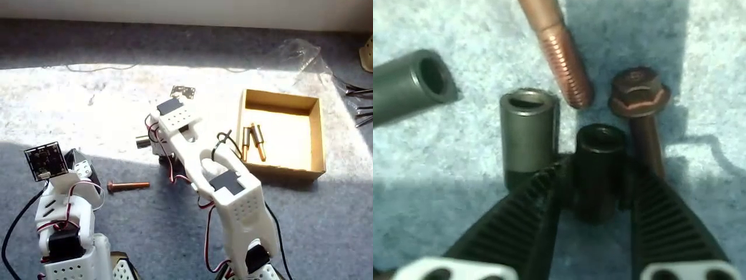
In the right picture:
What's the grasp width for the grey sleeve at (528,127)? Round it. -> 2 cm.
Tell me how long the grey sleeve at (528,127) is, end to end. Round it. -> 3 cm.
How far does the camera sit from the dark sleeve at (599,176)? Round it. -> 11 cm.
What's the depth of the grey sleeve at (528,127) in this frame? Round it. -> 10 cm.
